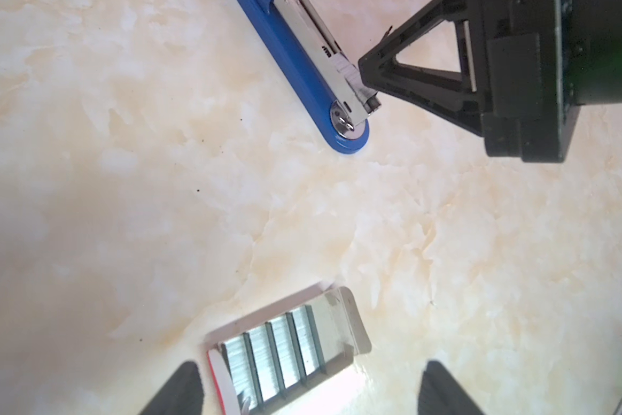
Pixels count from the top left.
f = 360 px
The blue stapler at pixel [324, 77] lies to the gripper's right.
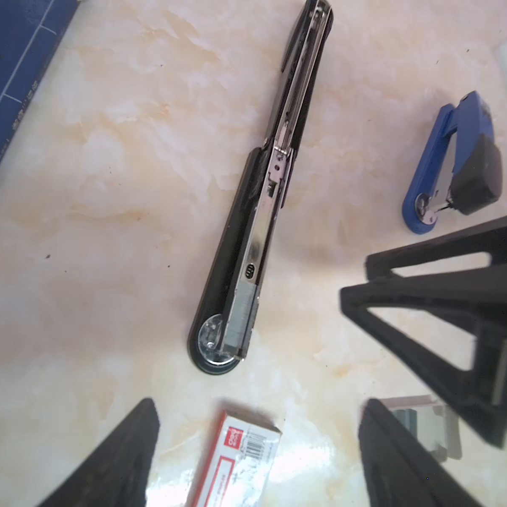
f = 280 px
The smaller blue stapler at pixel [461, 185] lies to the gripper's right.
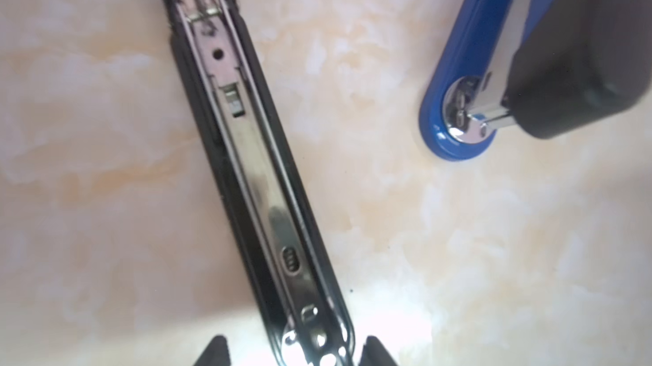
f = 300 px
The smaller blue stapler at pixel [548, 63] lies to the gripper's right.
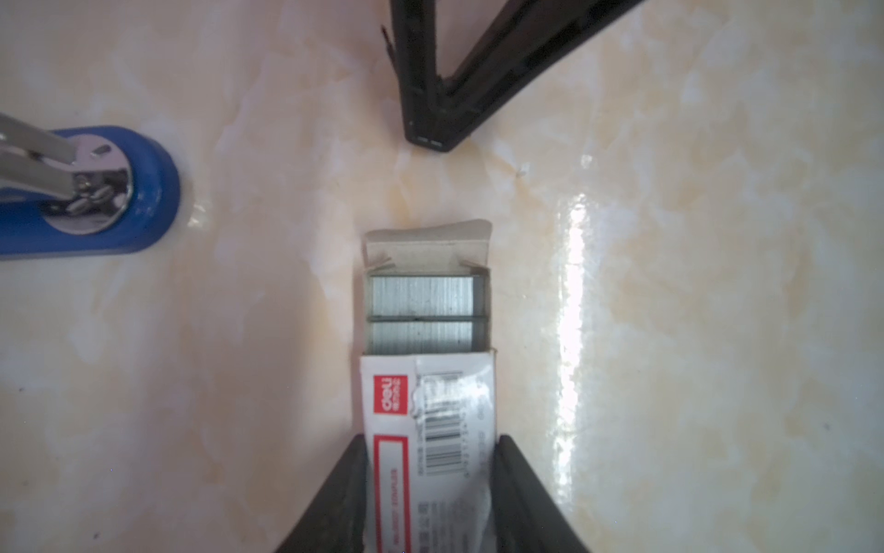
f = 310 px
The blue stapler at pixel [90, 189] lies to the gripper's left.
